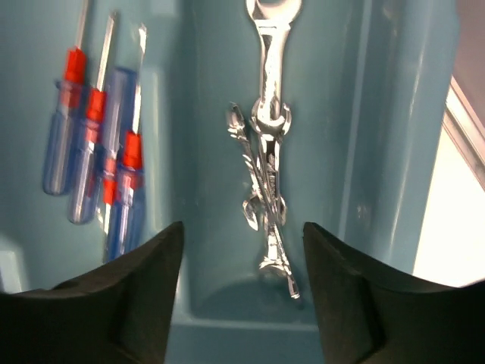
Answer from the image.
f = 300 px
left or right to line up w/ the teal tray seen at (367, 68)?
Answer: Right.
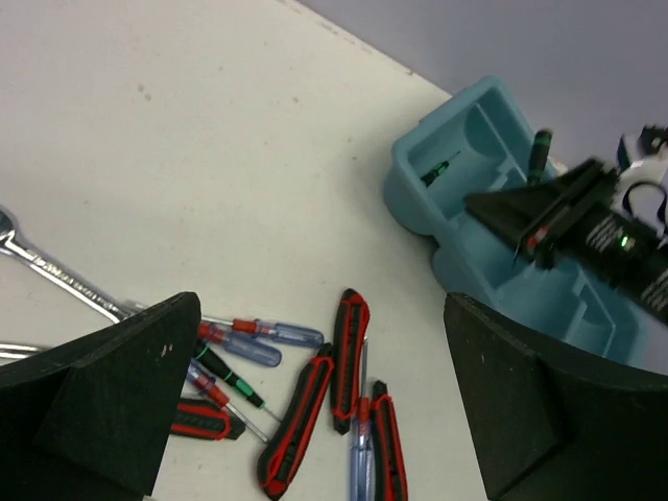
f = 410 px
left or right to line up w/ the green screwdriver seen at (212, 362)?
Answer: Left.
